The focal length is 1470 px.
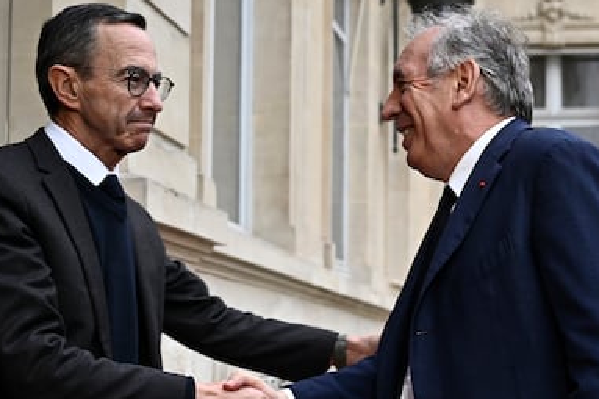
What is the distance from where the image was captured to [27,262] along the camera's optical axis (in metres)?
3.07

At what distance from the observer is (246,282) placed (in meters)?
6.93

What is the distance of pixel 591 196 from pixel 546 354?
0.32 metres

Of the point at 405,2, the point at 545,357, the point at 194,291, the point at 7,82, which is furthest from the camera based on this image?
the point at 405,2

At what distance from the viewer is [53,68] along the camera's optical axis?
11.3 feet

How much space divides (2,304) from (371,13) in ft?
30.4

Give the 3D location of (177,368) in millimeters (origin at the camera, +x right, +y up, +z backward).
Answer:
(-461, -638, -5564)

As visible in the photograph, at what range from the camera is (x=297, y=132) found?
28.1 feet

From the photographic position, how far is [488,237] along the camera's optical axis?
2.97 m

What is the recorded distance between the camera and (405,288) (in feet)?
10.4

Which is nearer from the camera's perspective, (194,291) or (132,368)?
(132,368)

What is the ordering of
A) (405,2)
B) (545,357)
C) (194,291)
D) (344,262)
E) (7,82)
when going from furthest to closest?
(405,2) → (344,262) → (7,82) → (194,291) → (545,357)

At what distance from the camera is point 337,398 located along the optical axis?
145 inches

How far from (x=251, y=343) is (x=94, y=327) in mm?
959

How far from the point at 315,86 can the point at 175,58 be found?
347 centimetres

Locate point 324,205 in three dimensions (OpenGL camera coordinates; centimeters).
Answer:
(16, -4, -942)

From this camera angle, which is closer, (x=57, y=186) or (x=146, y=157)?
(x=57, y=186)

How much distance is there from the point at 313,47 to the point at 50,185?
600 centimetres

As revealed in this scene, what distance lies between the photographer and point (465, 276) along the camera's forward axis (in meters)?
2.97

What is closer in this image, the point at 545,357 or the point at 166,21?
the point at 545,357

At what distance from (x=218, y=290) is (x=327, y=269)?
109 inches

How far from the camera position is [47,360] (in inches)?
118

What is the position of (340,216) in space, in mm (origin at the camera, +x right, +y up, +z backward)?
(312, -132, -11332)
